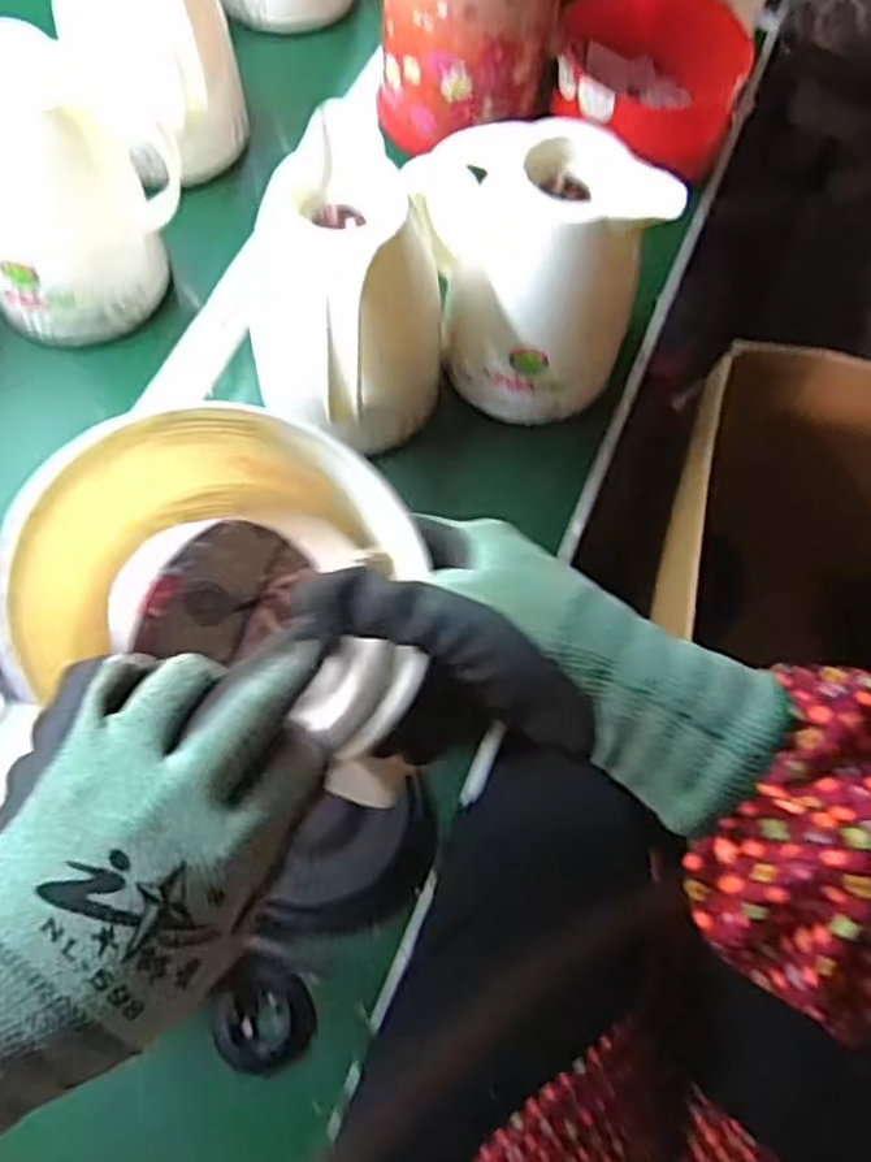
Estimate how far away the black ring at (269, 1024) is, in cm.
52.1
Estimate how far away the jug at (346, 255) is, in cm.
61.6
